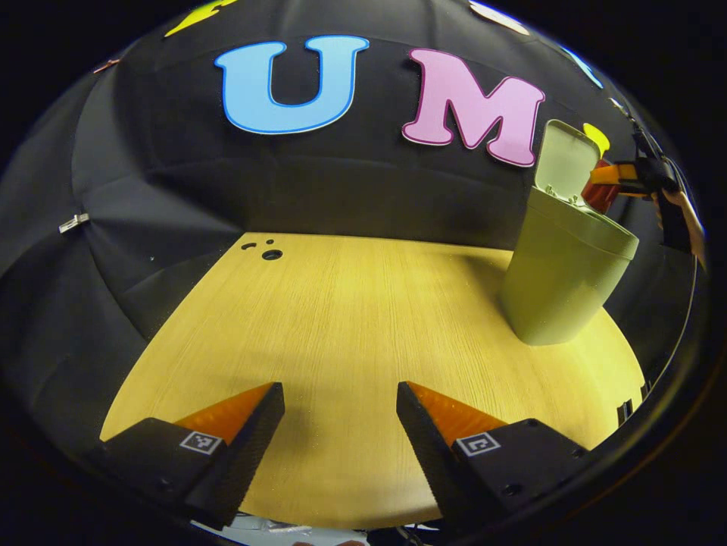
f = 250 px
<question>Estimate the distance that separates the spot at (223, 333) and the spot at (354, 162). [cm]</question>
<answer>approx. 48.7 cm</answer>
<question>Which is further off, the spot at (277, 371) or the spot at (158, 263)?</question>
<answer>the spot at (158, 263)</answer>
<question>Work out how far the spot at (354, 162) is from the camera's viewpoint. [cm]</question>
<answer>approx. 50.4 cm</answer>
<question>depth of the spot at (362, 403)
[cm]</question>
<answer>approx. 28.0 cm</answer>
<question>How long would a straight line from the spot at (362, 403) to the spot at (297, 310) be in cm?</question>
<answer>approx. 23.2 cm</answer>
